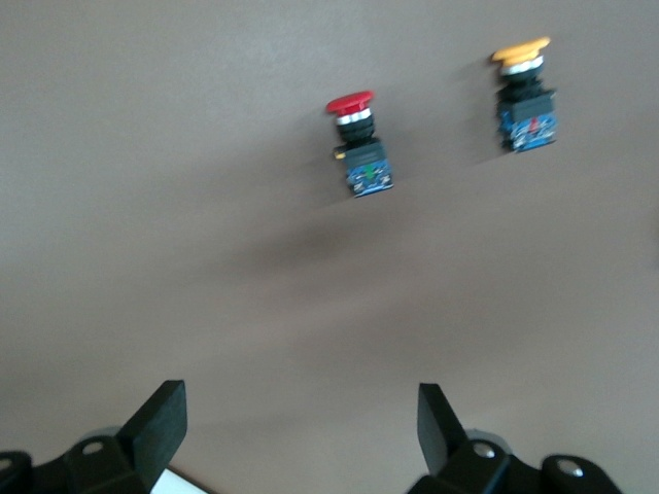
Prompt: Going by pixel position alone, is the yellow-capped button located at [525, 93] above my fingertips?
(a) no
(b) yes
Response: b

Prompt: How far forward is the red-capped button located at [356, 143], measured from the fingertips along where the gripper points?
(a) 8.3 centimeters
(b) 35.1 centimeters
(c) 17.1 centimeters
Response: c

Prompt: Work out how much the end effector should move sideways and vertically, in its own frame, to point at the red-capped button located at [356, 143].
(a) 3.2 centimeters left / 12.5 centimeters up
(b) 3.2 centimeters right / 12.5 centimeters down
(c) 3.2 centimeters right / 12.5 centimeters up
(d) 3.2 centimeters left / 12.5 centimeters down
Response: c

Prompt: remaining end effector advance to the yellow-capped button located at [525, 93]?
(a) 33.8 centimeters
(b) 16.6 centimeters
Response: b

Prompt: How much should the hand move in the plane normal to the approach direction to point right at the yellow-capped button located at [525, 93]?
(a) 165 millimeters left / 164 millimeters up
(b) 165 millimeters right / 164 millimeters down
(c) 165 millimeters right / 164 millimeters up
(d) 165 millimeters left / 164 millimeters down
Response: c

